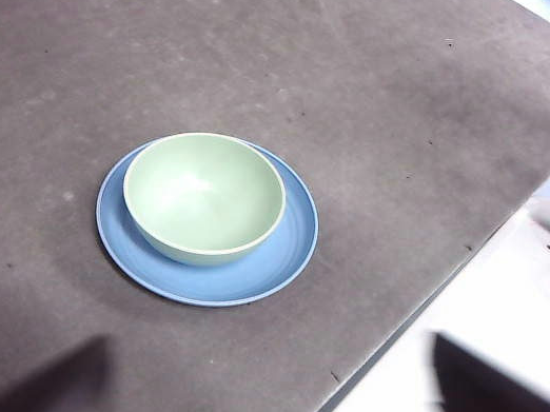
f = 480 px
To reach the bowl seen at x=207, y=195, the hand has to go left.
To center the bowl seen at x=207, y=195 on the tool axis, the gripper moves 6 centimetres to the left and 6 centimetres down.
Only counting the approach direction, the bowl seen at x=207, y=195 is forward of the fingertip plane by 34 centimetres.
